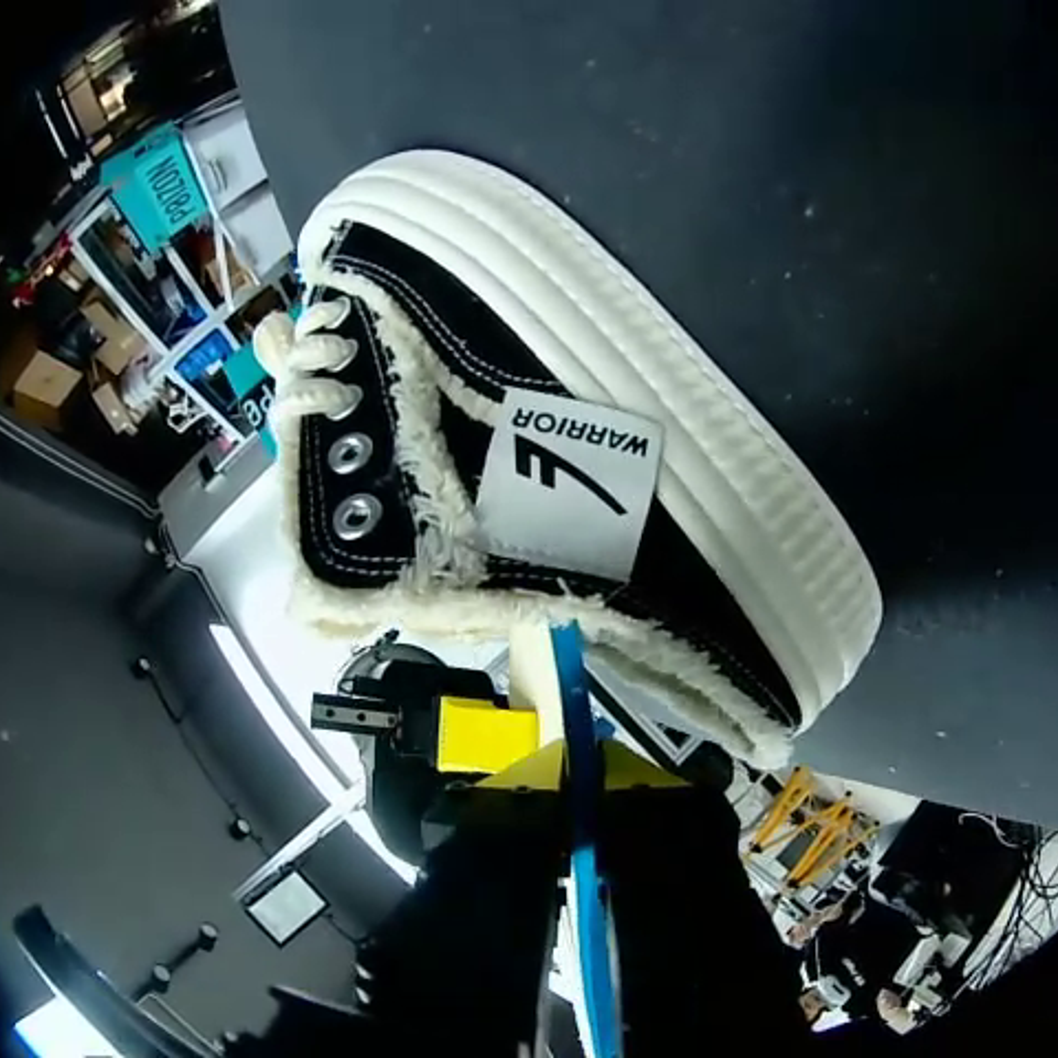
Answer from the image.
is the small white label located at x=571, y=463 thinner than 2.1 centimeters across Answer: No
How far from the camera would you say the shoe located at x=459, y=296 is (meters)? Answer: About 0.098 meters
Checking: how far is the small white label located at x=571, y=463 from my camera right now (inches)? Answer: About 3.7 inches
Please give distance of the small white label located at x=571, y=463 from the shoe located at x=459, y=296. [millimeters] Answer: About 53 millimeters
